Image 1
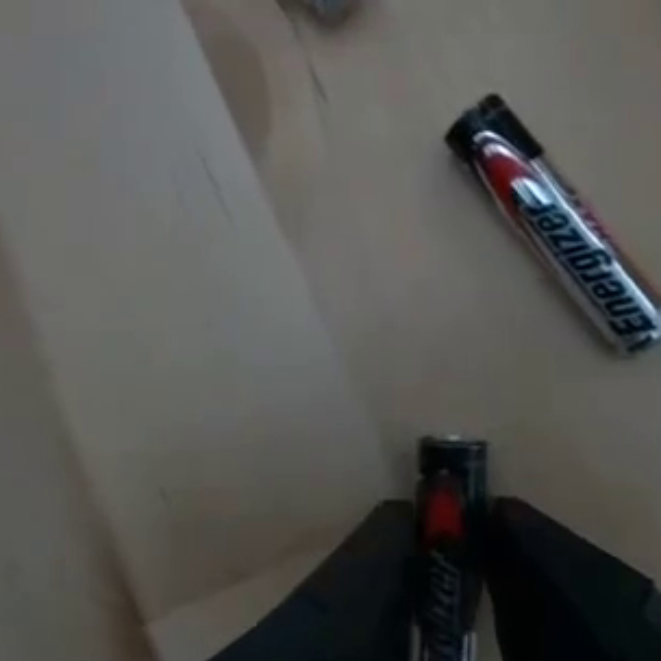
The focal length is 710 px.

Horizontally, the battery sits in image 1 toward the right.
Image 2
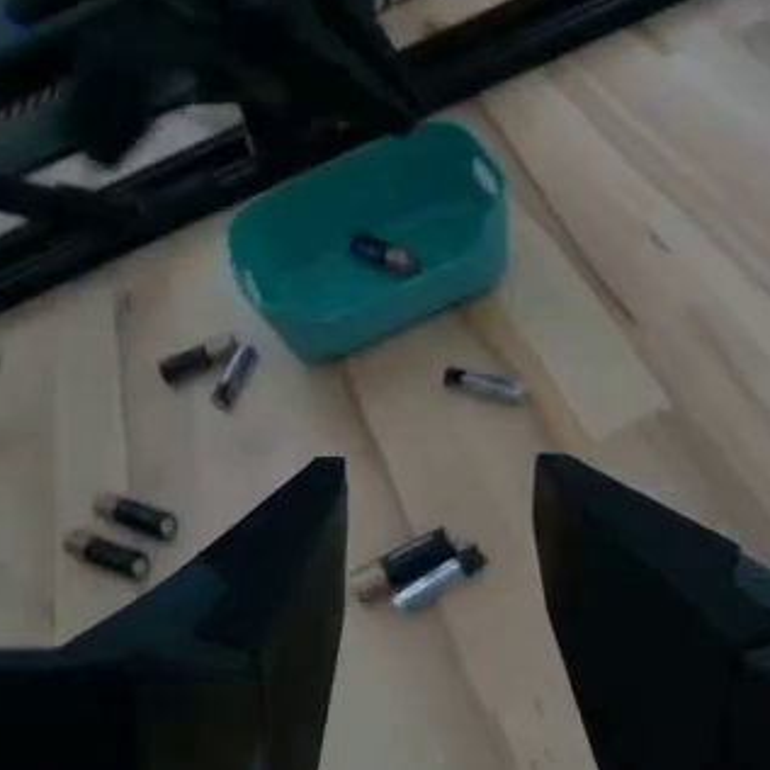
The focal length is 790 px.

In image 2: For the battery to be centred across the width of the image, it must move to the right.
